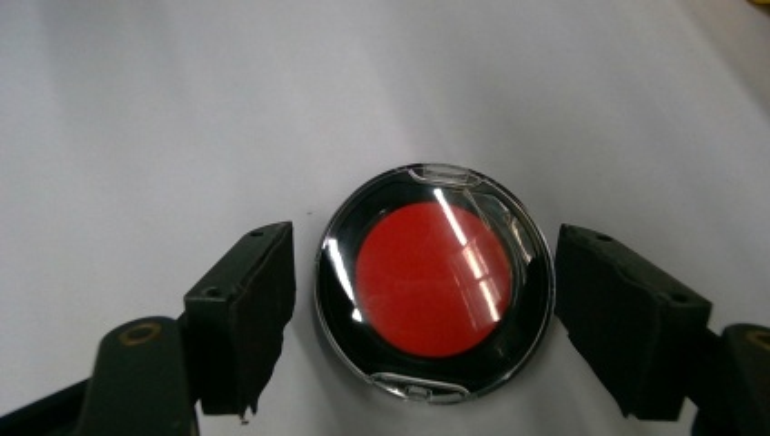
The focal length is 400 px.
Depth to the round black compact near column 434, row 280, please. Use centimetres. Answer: 10.5 centimetres or so.
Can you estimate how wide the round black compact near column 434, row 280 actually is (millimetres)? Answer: roughly 61 millimetres
